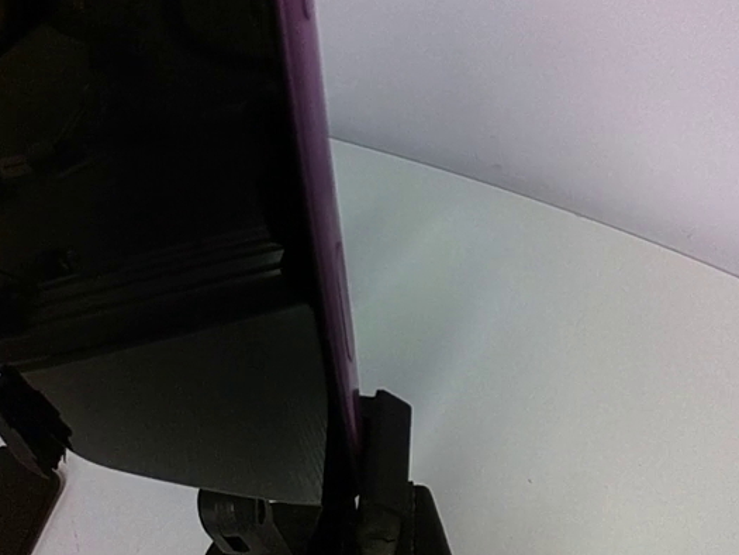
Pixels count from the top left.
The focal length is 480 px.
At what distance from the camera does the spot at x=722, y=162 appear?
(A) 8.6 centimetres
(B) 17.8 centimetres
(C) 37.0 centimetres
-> C
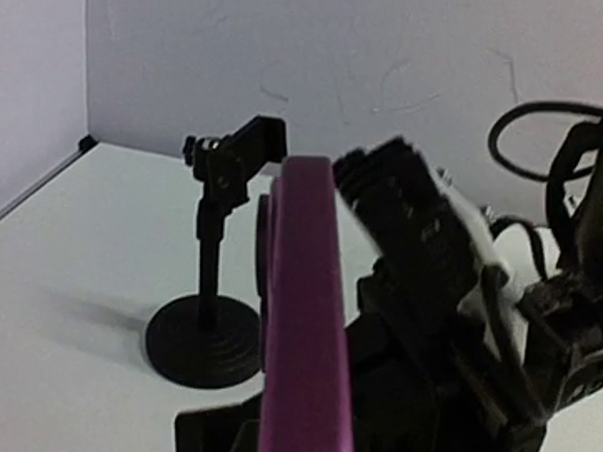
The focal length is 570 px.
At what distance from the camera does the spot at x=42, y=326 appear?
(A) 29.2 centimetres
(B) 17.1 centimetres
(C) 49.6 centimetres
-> C
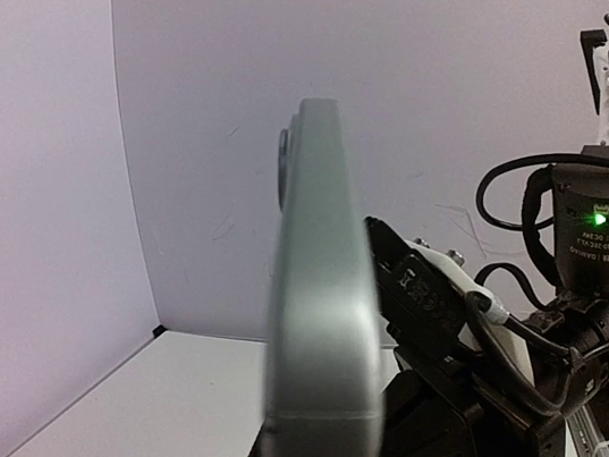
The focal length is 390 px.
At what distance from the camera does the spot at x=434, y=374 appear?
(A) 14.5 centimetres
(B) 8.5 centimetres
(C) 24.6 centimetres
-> A
